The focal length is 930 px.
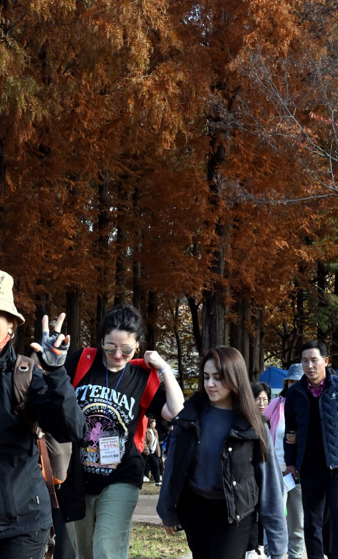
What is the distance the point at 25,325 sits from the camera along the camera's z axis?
25.6 m

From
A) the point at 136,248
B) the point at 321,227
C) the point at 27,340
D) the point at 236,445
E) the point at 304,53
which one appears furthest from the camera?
the point at 27,340

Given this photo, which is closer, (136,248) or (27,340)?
(136,248)

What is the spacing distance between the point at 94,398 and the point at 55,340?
1749 mm

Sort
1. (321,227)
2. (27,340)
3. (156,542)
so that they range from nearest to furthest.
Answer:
(156,542), (321,227), (27,340)

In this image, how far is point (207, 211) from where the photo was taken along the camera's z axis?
1625 centimetres

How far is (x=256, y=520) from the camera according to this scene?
4.96 metres

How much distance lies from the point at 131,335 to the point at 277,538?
1.39m

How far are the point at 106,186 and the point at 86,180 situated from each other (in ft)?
10.3

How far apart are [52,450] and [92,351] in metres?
1.27

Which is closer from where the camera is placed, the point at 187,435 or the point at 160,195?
the point at 187,435

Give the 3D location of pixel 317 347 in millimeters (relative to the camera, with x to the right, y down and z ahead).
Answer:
(1223, 559, 7670)

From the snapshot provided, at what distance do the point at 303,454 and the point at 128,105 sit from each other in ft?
27.4

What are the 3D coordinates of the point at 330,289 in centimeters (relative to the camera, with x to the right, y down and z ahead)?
(657, 41, 3792)

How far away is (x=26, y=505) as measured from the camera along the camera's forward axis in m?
3.37

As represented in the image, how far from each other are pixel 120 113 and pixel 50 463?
1190 centimetres

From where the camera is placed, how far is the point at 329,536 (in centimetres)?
794

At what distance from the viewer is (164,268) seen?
16.7m

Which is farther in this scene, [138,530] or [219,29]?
[219,29]

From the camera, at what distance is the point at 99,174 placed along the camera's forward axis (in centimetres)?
1803

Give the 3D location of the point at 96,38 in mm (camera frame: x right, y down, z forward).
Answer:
(-1144, -3780, 14723)

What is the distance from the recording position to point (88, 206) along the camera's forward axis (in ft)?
68.3

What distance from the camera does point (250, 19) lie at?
1563 cm
